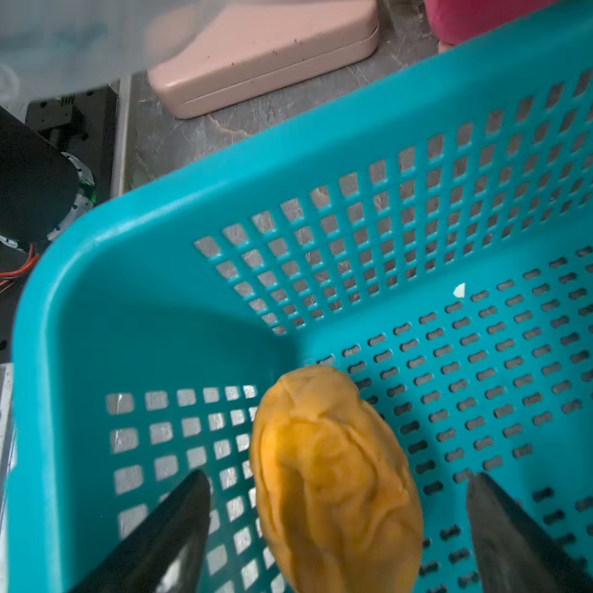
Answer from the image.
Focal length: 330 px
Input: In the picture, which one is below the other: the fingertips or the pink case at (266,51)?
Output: the fingertips
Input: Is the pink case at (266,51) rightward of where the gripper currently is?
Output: no
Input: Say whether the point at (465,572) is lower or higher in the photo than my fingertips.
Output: lower
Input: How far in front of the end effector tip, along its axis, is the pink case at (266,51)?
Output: 7.9 in
